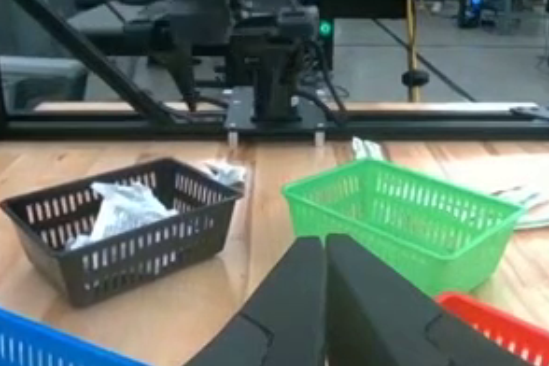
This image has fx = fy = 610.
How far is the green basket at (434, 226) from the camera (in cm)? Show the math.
Real size ≈ 17.1 cm
Edges: (285, 188), (499, 259)
Apparent size = sqrt((499 - 285)^2 + (259 - 188)^2) = 225 px
Depth = focal length * real size / apparent size = 610 * 17.1 / 225 = 46.4 cm
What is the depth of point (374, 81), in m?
3.334
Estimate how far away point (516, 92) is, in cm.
342.7
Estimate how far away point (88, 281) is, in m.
0.417
